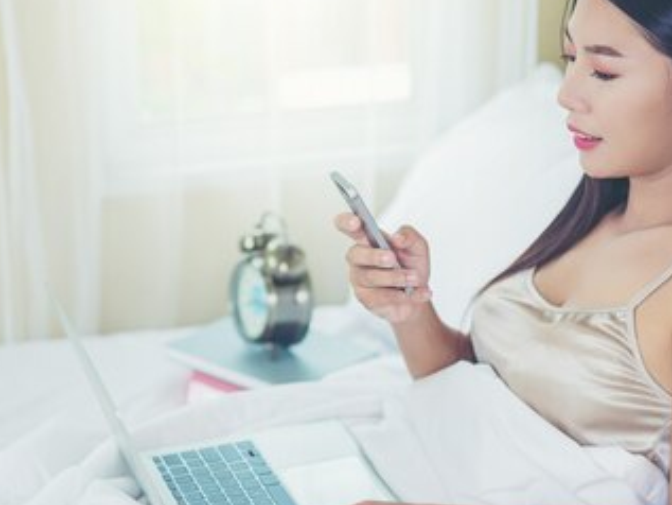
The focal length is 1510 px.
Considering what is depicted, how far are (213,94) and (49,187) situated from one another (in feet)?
1.02

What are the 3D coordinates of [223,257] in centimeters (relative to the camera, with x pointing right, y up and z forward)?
(-20, -1, 267)

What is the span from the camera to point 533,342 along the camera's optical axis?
1692mm

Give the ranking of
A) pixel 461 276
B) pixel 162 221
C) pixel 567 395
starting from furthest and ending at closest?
pixel 162 221 > pixel 461 276 > pixel 567 395

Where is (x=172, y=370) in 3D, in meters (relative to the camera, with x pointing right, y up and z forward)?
(-0.24, -0.17, 2.26)

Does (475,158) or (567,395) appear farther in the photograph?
(475,158)

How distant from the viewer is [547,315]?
1.69 metres

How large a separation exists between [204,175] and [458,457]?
3.33 feet

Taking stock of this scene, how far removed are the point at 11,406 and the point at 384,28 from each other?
0.89 metres

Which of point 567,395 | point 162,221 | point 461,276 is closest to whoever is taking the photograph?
point 567,395

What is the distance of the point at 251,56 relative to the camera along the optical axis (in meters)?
2.51

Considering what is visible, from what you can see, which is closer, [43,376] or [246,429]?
[246,429]

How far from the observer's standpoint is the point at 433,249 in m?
2.19

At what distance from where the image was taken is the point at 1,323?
2549mm

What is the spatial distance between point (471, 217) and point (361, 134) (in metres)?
0.50

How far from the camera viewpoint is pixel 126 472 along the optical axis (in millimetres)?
1764

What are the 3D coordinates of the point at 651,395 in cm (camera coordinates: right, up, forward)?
(33, -15, 157)

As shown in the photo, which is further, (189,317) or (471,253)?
(189,317)

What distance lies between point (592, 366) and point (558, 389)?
5cm

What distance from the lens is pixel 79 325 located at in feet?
8.35

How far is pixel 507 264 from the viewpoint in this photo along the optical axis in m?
2.03

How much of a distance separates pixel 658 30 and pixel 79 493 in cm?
81

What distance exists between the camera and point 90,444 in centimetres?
188
